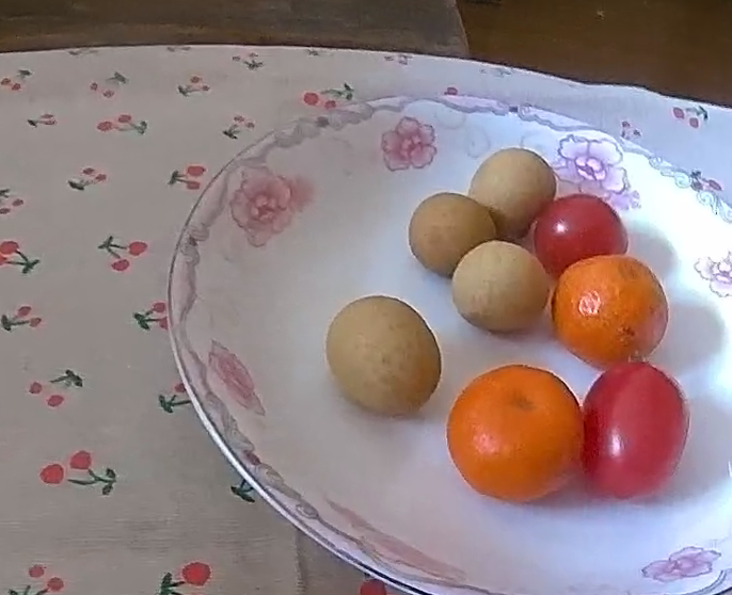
Question: Hey, which is nearer the camera, pixel [696, 140] or pixel [480, 360]?
Answer: Pixel [480, 360].

Question: I'd like to know which is nearer the camera: pixel [324, 533] or pixel [459, 346].
Answer: Pixel [324, 533].

Question: How far away from the viewer does pixel [8, 116] sit?
Answer: 29.0 cm.

Question: Pixel [638, 296] is how far from the camera?
Answer: 21.0 cm.

Question: Please estimate how far pixel [696, 140] lies from pixel [638, 296].
Answer: 15.7 cm.

Question: Give me the range from the camera to pixel [166, 573].
Answer: 17.2 cm.

